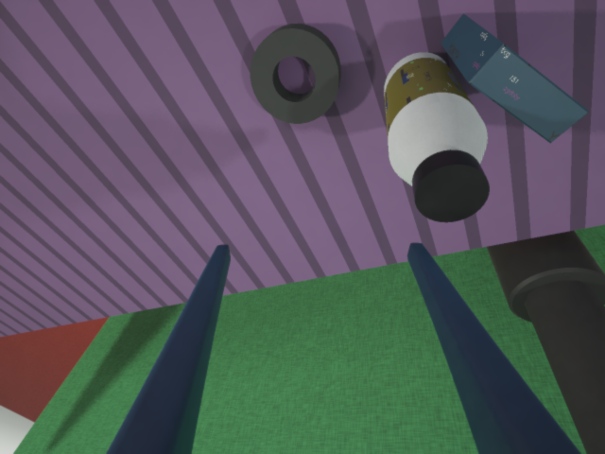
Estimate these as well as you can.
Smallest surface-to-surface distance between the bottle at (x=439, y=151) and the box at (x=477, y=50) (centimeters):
0.7 cm
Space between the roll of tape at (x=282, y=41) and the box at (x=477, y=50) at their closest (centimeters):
7.0 cm
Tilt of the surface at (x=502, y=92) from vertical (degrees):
90 degrees
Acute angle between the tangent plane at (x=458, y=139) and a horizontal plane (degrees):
68 degrees
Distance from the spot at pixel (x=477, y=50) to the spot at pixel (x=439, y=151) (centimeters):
7.0 cm
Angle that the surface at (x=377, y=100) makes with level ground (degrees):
0 degrees
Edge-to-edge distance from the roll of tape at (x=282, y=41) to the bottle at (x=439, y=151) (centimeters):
3.4 cm
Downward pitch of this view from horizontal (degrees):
49 degrees
